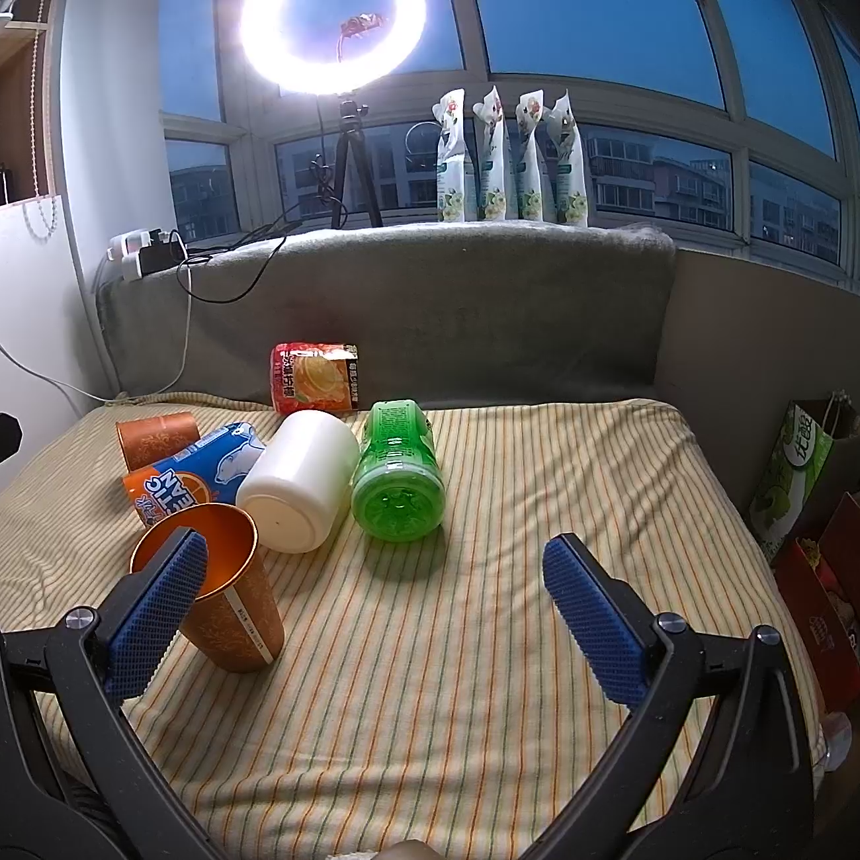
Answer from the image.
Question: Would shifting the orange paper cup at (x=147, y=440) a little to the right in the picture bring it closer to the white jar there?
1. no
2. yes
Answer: 2

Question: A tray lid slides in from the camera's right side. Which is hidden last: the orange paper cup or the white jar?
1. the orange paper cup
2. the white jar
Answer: 1

